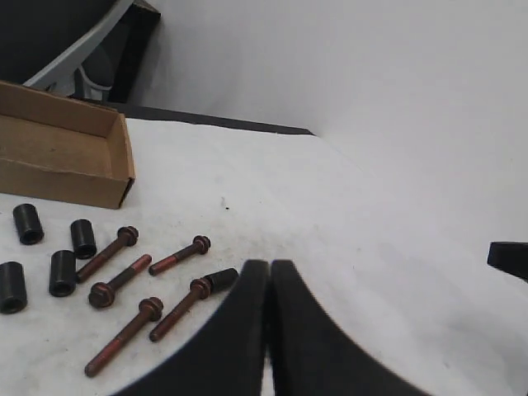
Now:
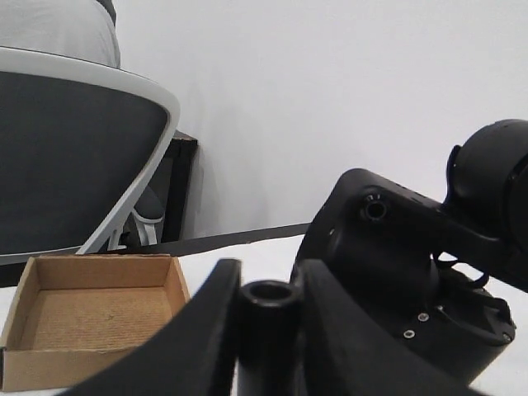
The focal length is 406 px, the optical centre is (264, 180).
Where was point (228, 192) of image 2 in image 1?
[182, 76]
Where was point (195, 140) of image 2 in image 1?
[159, 13]
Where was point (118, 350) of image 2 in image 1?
[60, 173]
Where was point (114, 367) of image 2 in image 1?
on the gripper
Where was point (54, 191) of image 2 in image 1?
[2, 20]
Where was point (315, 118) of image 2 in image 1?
[287, 23]
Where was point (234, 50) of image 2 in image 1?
out of view
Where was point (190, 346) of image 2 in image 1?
on the gripper
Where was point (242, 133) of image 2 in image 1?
[210, 18]
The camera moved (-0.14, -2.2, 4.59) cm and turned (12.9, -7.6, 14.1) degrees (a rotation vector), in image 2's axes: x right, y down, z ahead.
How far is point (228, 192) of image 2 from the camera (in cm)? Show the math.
Same point in image 1: (182, 76)
Lens distortion: small
Without the rotation = (182, 76) rotated by (-12.9, 7.6, -14.1) degrees = (227, 185)
Parallax in y = 185 - 192 = -7 px, too small to triangulate
Depth ≈ 142.1 cm
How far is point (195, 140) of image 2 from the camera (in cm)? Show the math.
Same point in image 1: (159, 13)
Lens distortion: small
Without the rotation = (159, 13) rotated by (-12.9, 7.6, -14.1) degrees = (195, 136)
Parallax in y = 136 - 140 = -4 px, too small to triangulate
Depth ≈ 156.7 cm
